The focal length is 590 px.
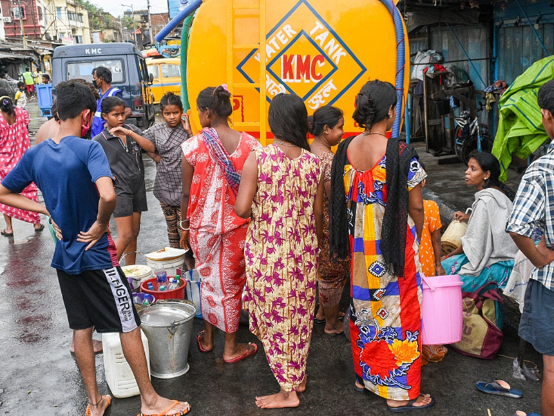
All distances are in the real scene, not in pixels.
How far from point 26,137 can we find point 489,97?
20.0 feet

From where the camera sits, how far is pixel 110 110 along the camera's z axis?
4.65 m

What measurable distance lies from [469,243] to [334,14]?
193 cm

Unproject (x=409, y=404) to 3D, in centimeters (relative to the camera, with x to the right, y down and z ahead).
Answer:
(75, 111, 325)

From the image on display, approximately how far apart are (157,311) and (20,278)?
2543 mm

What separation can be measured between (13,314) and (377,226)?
11.2ft

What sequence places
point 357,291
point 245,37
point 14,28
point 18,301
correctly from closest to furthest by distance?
point 357,291, point 245,37, point 18,301, point 14,28

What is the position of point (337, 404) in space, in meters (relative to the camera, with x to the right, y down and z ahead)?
(0.35, 1.13, 3.35)

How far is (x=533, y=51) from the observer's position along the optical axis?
7.13 metres

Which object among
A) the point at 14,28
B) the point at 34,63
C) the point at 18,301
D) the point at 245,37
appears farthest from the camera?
the point at 14,28

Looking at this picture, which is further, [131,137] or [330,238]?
[131,137]

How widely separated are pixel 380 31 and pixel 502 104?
1589 mm

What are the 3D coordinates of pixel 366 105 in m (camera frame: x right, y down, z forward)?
(0.46, -0.53, 3.02)

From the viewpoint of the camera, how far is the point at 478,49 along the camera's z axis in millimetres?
8663

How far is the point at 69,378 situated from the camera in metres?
3.89

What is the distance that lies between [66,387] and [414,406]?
2170mm

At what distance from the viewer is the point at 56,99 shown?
124 inches

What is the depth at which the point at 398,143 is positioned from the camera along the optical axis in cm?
297

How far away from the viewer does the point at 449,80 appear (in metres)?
9.16

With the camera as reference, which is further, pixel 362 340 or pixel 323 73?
pixel 323 73

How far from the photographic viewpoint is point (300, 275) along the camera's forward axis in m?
3.25

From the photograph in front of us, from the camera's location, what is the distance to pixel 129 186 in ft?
16.0

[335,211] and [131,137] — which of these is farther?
[131,137]
